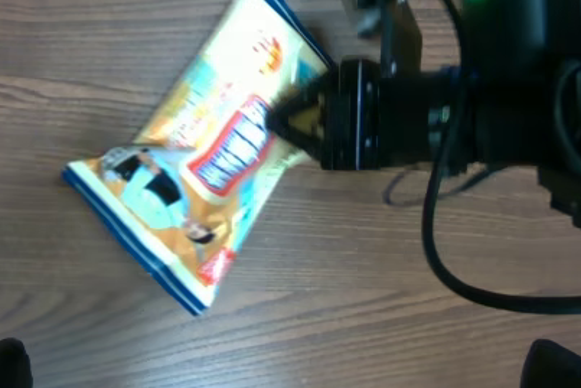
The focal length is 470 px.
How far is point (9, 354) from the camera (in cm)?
9.0
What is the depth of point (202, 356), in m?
0.39
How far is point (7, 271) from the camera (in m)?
0.35
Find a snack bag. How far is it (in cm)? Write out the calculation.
Position in the image: (176, 189)
Endpoints: (127, 247), (318, 49)
Span in the image = sqrt((318 - 127)^2 + (247 - 49)^2) = 275 px
Actual span ≈ 21.6 cm
Distance = focal length * actual span / span in the image = 470 * 21.6 / 275 = 36.9 cm
